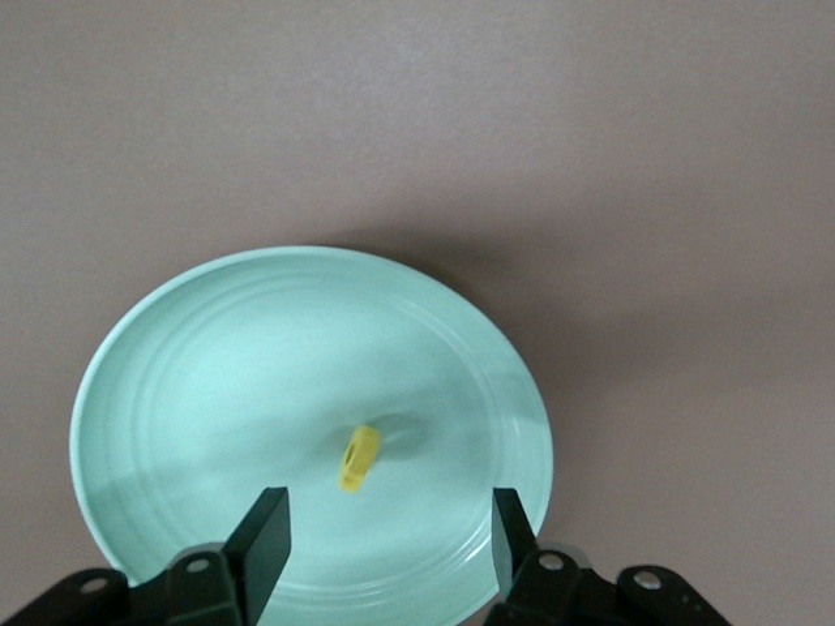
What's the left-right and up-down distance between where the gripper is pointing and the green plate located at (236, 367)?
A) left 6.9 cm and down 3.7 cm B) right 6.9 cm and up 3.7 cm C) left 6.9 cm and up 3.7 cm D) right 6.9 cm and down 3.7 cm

C

